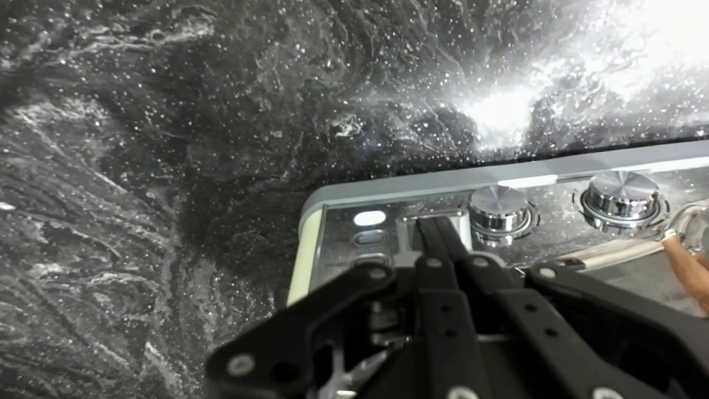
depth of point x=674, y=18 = 20.2 centimeters
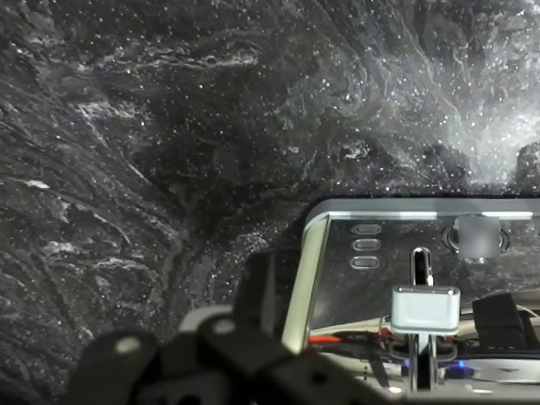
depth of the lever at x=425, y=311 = 25.1 centimeters
